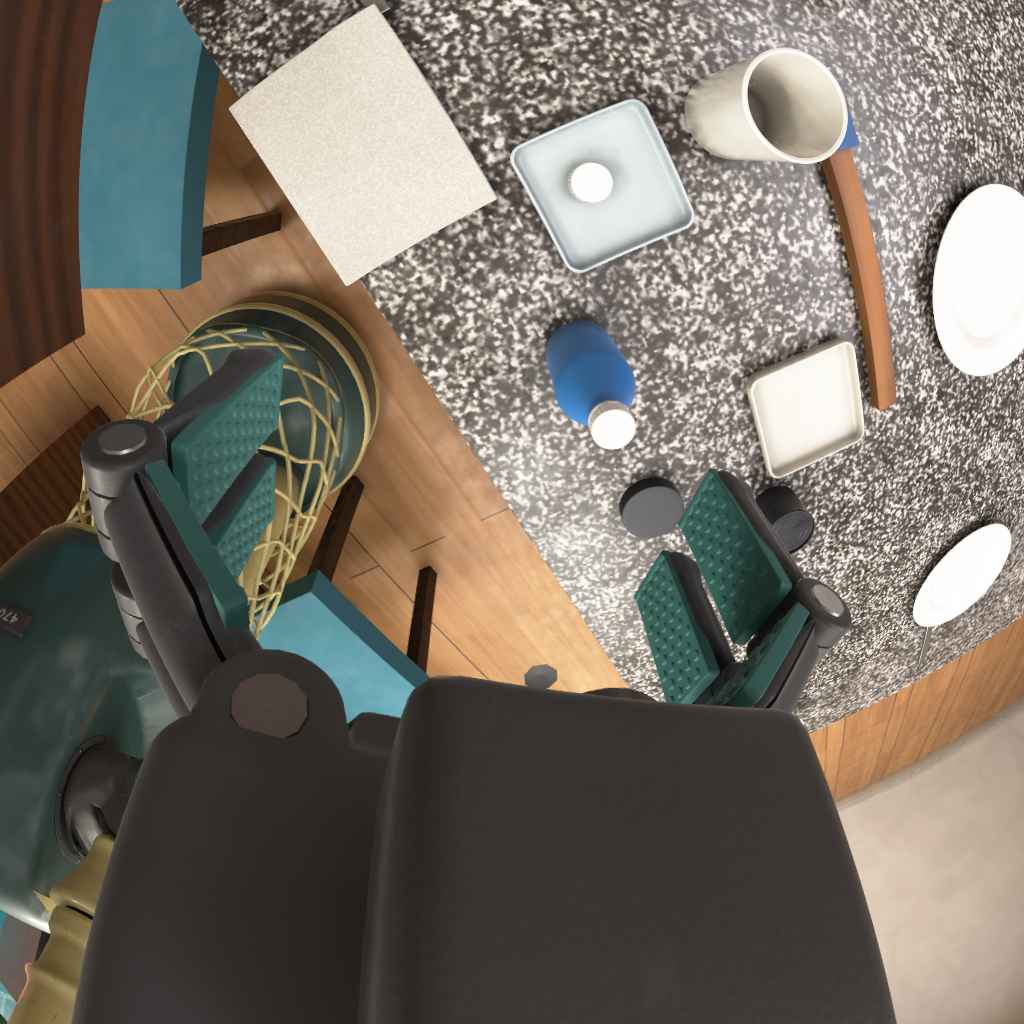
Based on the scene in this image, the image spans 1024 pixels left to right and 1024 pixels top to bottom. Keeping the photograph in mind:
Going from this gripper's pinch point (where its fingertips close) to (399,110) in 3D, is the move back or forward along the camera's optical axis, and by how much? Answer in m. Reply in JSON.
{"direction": "forward", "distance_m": 0.200}

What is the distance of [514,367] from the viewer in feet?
1.634

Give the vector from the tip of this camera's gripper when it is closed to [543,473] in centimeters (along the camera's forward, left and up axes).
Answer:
(43.7, -4.3, 3.7)

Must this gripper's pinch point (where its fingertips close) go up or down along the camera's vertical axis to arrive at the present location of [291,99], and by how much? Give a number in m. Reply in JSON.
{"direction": "up", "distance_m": 0.353}

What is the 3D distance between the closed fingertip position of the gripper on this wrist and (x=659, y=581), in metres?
0.058

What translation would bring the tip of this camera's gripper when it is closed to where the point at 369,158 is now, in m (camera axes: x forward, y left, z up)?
(0.224, 0.115, 0.299)

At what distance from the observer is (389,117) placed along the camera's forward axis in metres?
0.339

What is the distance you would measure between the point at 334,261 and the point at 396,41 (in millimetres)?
212

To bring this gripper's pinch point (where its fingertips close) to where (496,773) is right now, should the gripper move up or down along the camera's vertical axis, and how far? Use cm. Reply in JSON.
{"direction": "down", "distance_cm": 1.9}

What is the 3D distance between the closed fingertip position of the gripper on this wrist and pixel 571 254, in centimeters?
37.6

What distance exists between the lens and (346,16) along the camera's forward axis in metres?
0.282

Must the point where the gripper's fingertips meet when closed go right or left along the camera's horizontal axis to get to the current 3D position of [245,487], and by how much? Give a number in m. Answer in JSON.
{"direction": "left", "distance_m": 0.057}

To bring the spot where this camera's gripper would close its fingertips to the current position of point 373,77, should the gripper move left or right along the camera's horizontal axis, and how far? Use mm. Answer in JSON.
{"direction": "left", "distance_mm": 109}

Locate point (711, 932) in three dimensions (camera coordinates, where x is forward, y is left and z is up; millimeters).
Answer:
(19, -10, -22)

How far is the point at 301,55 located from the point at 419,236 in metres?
0.212

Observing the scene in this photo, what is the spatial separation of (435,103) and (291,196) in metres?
0.151

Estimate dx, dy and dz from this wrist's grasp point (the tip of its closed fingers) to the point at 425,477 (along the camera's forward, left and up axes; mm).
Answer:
(1331, 241, 94)

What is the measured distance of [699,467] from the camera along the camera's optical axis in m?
0.573

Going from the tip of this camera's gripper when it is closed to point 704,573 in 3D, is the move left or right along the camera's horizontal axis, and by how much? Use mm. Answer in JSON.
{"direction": "right", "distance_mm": 57}

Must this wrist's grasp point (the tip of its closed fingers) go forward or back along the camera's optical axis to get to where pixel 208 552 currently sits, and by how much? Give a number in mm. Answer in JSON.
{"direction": "back", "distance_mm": 77}
